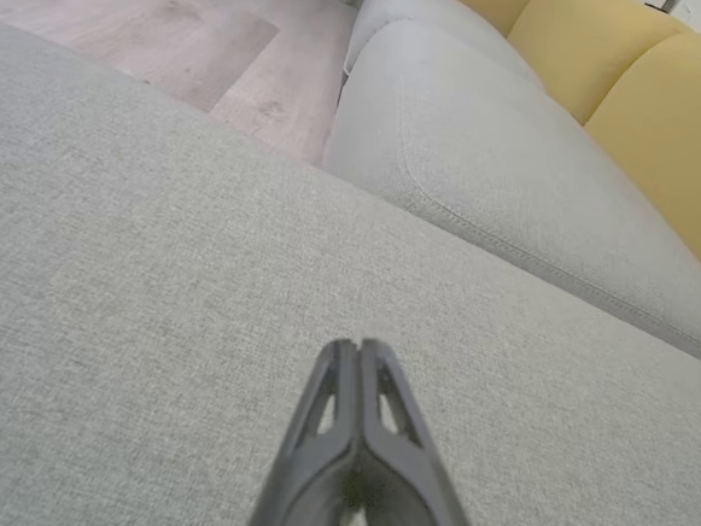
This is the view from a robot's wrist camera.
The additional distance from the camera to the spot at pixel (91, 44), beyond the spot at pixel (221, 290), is 109.2 cm.
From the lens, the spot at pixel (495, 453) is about 23.4 cm away.
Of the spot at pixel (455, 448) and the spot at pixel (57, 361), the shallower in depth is the spot at pixel (57, 361).
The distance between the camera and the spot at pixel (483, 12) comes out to 263.1 cm.
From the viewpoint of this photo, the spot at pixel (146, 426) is 17.4 cm away.
